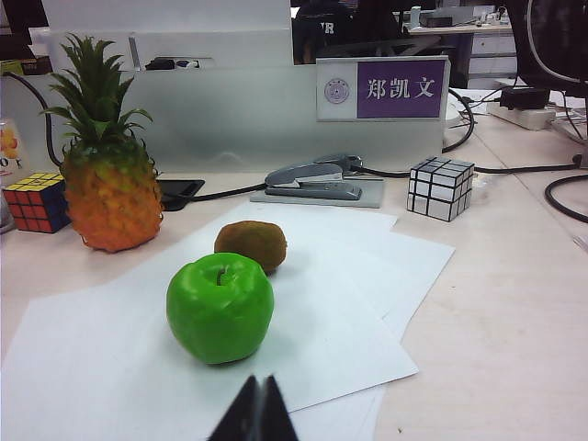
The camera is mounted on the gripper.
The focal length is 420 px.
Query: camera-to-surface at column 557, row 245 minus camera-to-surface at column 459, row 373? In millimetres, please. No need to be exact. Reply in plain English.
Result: 145 mm farther.
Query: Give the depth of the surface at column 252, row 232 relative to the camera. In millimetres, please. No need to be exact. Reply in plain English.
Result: Roughly 393 mm from the viewpoint.
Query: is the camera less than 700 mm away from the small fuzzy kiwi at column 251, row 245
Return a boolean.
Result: true
